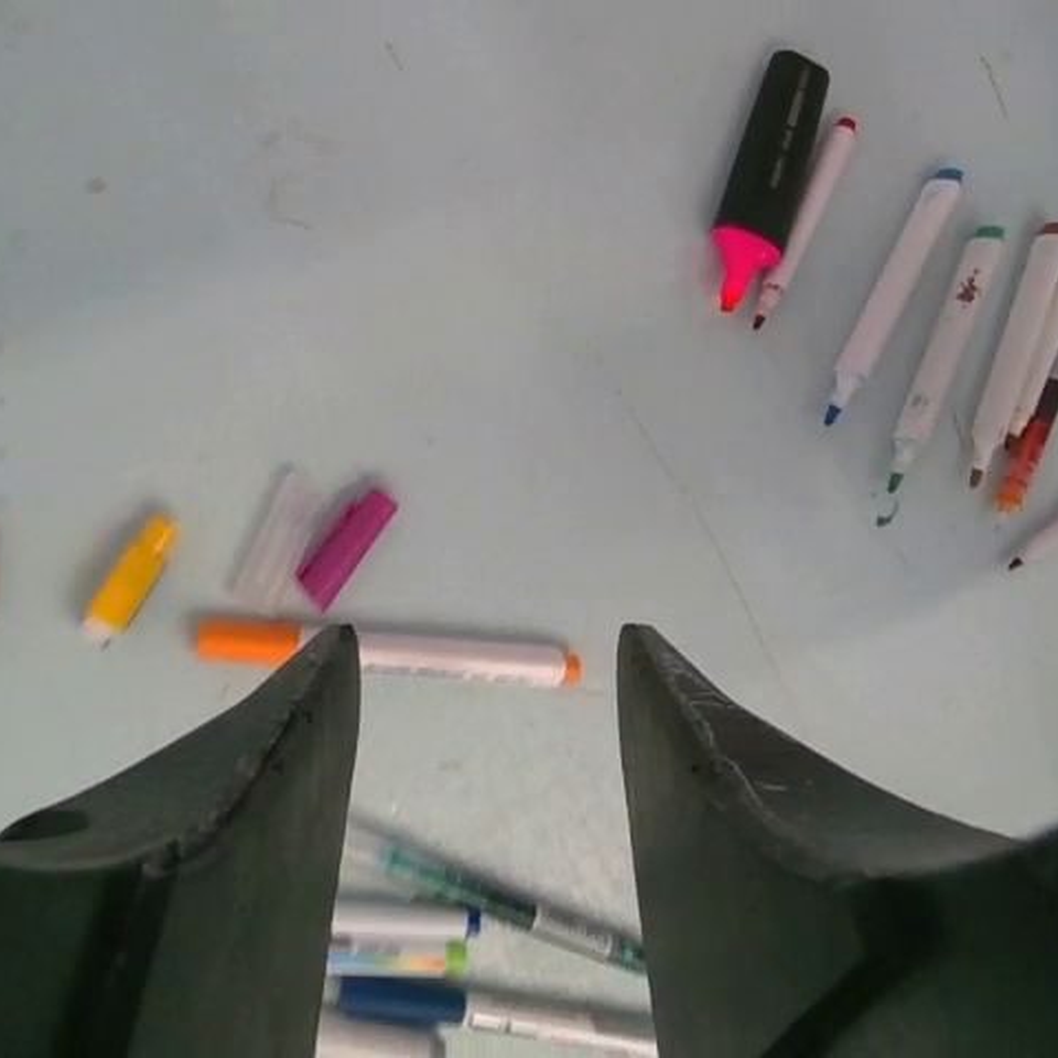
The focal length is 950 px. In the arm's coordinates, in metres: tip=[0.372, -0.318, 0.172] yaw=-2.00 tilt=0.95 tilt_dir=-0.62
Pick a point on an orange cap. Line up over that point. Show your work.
Orange cap: pixel (228, 640)
Where the gripper would land: (365, 607)
Offset right in the picture ≈ -0.042 m
Offset up in the picture ≈ -0.008 m
Picture right, in the arm's axes = (cos(yaw), sin(yaw)) = (cos(-2.00), sin(-2.00)) = (-0.416, -0.909)
Picture up, in the arm's axes = (-sin(yaw), cos(yaw)) = (0.909, -0.416)
Move = offset right · picture right + offset up · picture up = -0.042 · (-0.416, -0.909) + (-0.008) · (0.909, -0.416) = (0.010, 0.042) m
Target = tip + move = (0.372, -0.318) + (0.010, 0.042) = (0.382, -0.276) m
Length of the move = √(0.010² + 0.042²) = 0.043 m
Already lined up (within 0.02 m)? 0.043 ≥ 0.02, so no
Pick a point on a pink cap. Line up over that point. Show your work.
Pink cap: pixel (325, 571)
Where the gripper would land: (365, 607)
Offset right in the picture ≈ -0.013 m
Offset up in the picture ≈ 0.012 m
Picture right, in the arm's axes = (cos(yaw), sin(yaw)) = (cos(-2.00), sin(-2.00)) = (-0.416, -0.909)
Picture up, in the arm's axes = (-sin(yaw), cos(yaw)) = (0.909, -0.416)
Move = offset right · picture right + offset up · picture up = -0.013 · (-0.416, -0.909) + 0.012 · (0.909, -0.416) = (0.016, 0.007) m
Target = tip + move = (0.372, -0.318) + (0.016, 0.007) = (0.388, -0.311) m
Length of the move = √(0.016² + 0.007²) = 0.017 m
Already lined up (within 0.02 m)? 0.017 < 0.02, so yes
